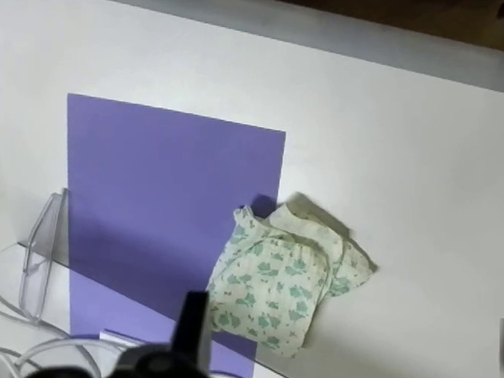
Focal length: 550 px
What's the cloth at 271,283's width?
Around 0.129 m
If I'm looking through this camera, how far away is the cloth at 271,283?
Around 0.609 m
Need the cloth at 271,283's length.
Around 0.193 m
